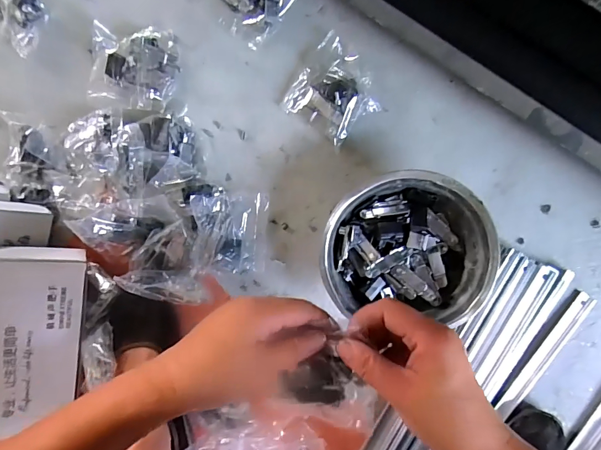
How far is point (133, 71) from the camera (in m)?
0.440
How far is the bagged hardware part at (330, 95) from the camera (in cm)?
43.9
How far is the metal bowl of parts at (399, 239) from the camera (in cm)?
43.5
